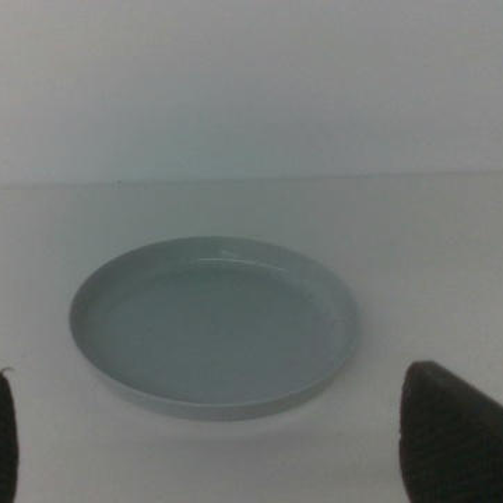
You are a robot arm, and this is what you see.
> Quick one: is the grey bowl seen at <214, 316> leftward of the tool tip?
no
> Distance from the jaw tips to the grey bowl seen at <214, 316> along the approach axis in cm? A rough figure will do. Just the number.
28
